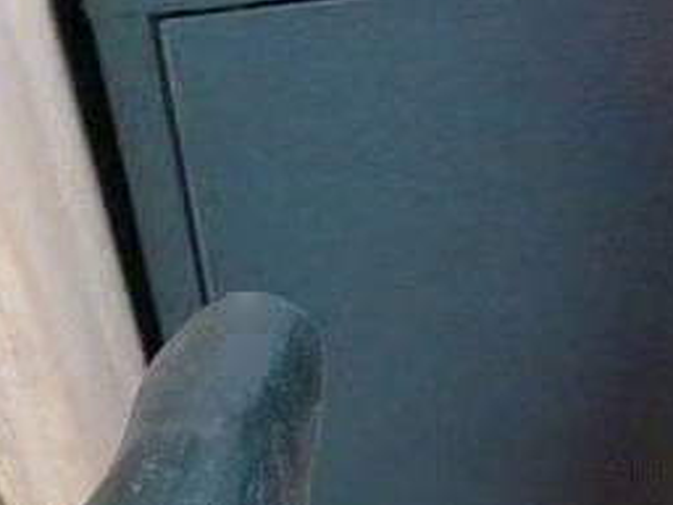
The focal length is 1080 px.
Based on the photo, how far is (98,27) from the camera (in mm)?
323

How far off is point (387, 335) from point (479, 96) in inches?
4.34

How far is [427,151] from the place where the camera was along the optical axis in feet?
1.242

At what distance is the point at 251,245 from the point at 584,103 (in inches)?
5.11

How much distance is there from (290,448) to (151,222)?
11.54 inches

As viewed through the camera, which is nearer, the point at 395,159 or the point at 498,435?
the point at 395,159

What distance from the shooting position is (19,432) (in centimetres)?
21.3

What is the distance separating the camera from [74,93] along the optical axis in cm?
33.6

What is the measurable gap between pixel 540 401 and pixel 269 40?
0.717 ft

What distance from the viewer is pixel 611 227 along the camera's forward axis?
419 millimetres

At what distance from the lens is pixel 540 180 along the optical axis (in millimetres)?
398

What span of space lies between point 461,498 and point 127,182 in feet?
0.764

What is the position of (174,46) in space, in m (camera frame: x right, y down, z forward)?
(-0.048, -0.062, 0.334)

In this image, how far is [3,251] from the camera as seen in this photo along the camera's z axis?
0.217 m

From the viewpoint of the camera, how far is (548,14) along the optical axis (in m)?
0.355

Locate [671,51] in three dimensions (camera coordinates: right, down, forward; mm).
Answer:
(119, -71, 374)

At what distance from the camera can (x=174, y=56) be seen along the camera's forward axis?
1.103 feet

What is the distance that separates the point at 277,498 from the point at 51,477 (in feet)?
0.542

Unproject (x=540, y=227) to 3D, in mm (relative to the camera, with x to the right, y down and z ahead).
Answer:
(80, -9, 411)
